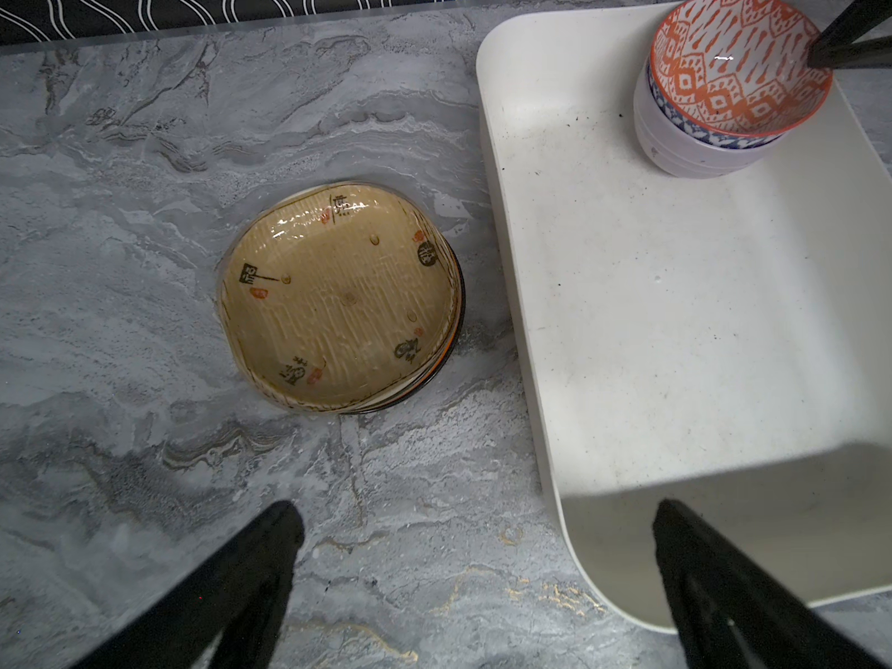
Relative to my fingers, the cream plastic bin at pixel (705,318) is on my right.
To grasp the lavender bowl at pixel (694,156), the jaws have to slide right.
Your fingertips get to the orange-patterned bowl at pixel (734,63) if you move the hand 0.210 metres to the right, 0.121 metres up and 0.288 metres forward.
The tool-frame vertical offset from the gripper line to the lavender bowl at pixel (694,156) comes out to 0.061 metres up.
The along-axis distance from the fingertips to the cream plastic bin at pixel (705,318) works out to 0.193 metres.
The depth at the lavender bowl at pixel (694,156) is 0.270 metres.
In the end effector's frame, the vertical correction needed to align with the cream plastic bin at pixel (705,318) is 0.045 metres down.
